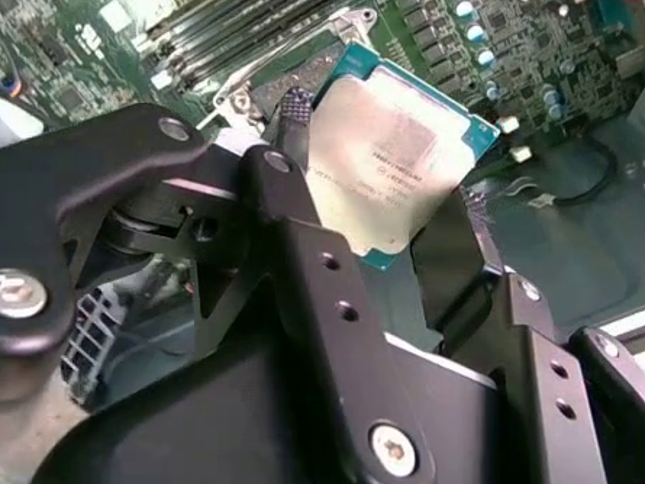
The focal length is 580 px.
Question: Based on this photo, what's the distance between pixel (100, 57) and pixel (455, 274)? (Unit: mm) Format: JSON
Answer: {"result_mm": 259}

Question: What's the distance from my viewpoint to pixel (292, 255)? (Unit: mm) Format: JSON
Answer: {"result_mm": 86}

Question: What's the length of the vector from pixel (87, 402) to pixel (560, 70)? (Unit: mm) Format: JSON
Answer: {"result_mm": 340}

Question: Does pixel (560, 70) lie farther from the camera than pixel (73, 352)? Format: JSON
Answer: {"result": false}

Question: So how far away from us is pixel (552, 147) in this picture? (Unit: mm) Format: JSON
Answer: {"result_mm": 332}

Question: Could you estimate how far pixel (455, 274) is from the camera? (Unit: mm) Format: JSON
Answer: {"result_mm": 133}

Question: 140 mm — is pixel (100, 57) closer than that to the camera? Format: JSON
Answer: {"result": false}

